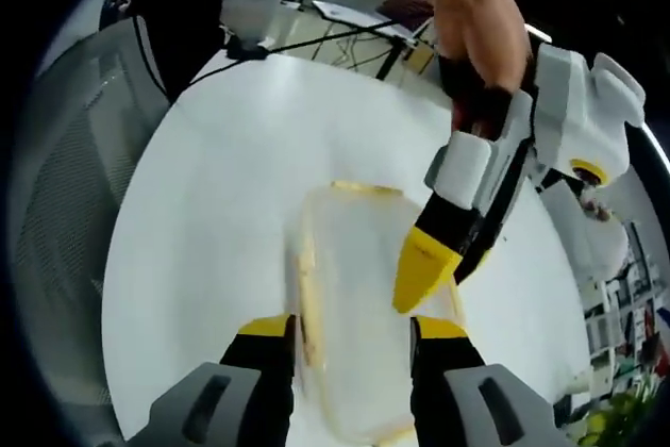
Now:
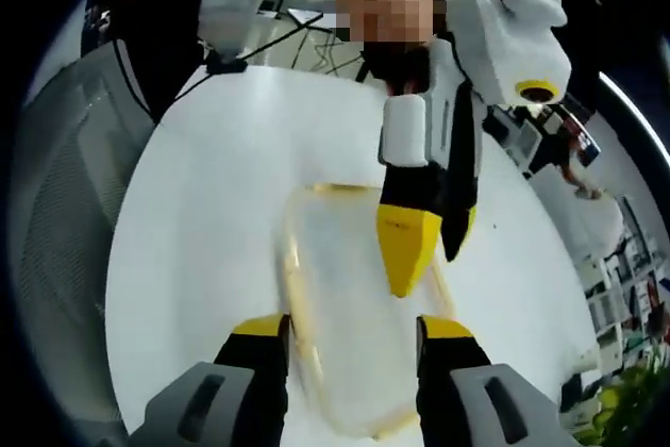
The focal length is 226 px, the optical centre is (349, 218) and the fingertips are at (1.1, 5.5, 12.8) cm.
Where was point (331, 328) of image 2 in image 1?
[340, 332]
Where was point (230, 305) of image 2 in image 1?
[235, 302]
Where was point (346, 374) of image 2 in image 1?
[350, 379]
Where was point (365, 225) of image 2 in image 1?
[385, 231]
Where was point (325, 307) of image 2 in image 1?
[336, 310]
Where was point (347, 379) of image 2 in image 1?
[350, 384]
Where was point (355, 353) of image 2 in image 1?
[362, 359]
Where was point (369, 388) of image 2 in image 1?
[372, 396]
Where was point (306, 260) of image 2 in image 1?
[323, 261]
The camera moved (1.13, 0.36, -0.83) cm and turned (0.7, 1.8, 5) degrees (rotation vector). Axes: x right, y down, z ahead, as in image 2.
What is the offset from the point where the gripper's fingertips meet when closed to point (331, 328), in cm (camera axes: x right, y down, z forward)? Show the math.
Same point in image 1: (340, 332)
Lens distortion: too large to triangulate
Estimated depth ≈ 17.9 cm
Right of the camera ≈ -1.6 cm
Down from the camera ≈ 9.5 cm
Offset = (right, down, depth) - fingertips = (-1.6, 9.5, 17.9) - (1.1, 5.5, 12.8) = (-2.7, 4.0, 5.1) cm
If I closed now, would that point be between the fingertips? no
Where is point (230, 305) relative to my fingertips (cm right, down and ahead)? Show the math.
Same point in image 1: (235, 302)
Lens distortion: too large to triangulate
Estimated depth ≈ 15.8 cm
Right of the camera ≈ -9.9 cm
Down from the camera ≈ 7.3 cm
Offset = (right, down, depth) - fingertips = (-9.9, 7.3, 15.8) - (1.1, 5.5, 12.8) = (-11.0, 1.8, 3.0) cm
If I closed now, would that point be between the fingertips? no
